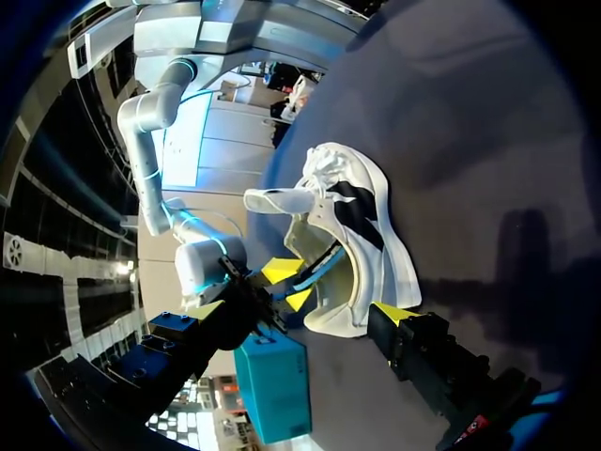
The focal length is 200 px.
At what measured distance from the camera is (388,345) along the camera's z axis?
7.8 centimetres

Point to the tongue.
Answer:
(282, 200)

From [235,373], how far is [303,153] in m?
2.897

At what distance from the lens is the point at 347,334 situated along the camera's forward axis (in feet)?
0.556

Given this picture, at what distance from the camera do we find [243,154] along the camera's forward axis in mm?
2416

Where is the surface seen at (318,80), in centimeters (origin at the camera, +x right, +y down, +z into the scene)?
(24.8, -186.2, 194.5)

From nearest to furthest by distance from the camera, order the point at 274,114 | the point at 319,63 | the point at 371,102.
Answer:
1. the point at 371,102
2. the point at 319,63
3. the point at 274,114

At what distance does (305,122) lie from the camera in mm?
478

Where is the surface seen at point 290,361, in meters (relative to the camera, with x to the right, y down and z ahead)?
(-0.019, 0.305, 0.390)

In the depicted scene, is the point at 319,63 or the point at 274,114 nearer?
the point at 319,63

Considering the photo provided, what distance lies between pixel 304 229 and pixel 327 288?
7.3 centimetres

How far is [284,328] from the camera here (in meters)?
0.252

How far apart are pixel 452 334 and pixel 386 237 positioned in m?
0.134

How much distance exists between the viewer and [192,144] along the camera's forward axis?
1.665 meters

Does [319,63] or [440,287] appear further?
[319,63]

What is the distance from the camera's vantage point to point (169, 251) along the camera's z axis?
6.247 feet

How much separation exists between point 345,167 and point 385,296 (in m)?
0.161

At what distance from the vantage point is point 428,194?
7.25 inches
